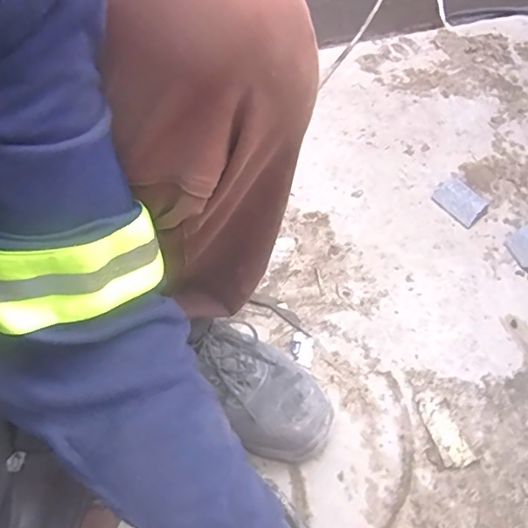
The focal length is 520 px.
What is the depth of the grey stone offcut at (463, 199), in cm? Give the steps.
Opposite edges: (439, 184), (479, 217)
Actual span ≈ 8.1 cm
Span in pixels = √((479 - 439)² + (217 - 184)²) = 52 px
Distance from the camera = focal length × actual span / span in pixels = 520 × 8.1 / 52 = 81.0 cm
